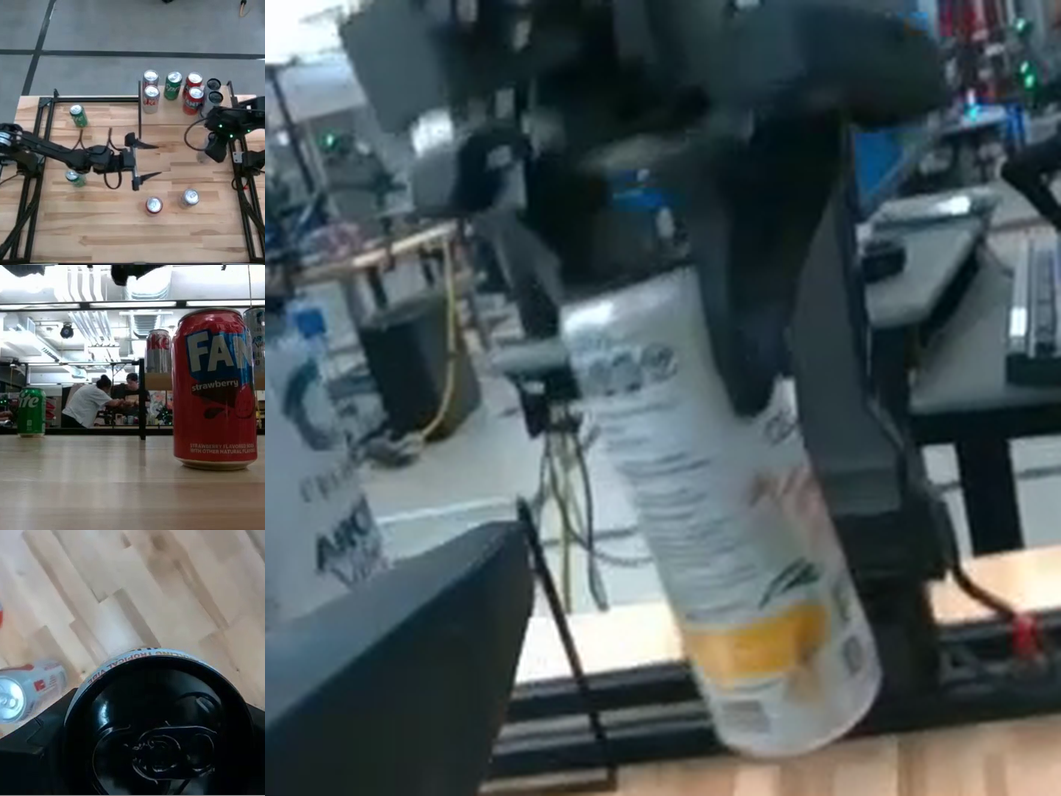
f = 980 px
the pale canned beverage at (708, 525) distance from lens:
11.2 inches.
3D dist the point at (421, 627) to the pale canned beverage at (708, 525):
8.0 inches.
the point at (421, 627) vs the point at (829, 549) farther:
The point at (829, 549).
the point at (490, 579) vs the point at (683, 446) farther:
The point at (683, 446).
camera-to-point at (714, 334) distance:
10.8 inches.
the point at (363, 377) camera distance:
191.1 inches.
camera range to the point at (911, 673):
20.3 inches.
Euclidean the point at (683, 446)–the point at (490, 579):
7.2 inches.
